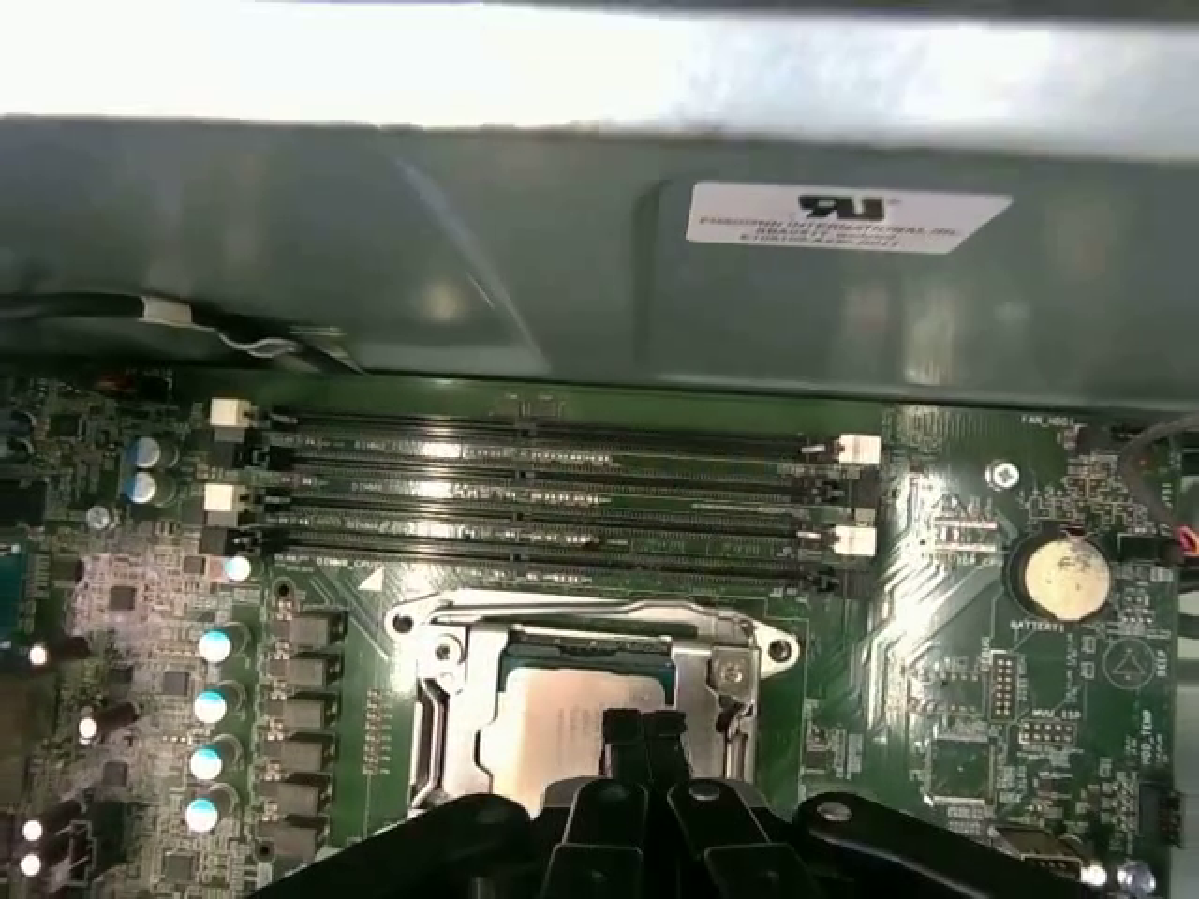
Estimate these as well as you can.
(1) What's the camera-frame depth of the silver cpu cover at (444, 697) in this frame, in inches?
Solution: Its depth is about 7.2 in.
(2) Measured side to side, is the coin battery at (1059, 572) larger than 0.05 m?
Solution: no
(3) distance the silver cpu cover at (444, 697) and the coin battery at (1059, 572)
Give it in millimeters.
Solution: Somewhere around 150 mm.
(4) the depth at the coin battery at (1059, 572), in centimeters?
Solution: I'd say 17.5 cm.
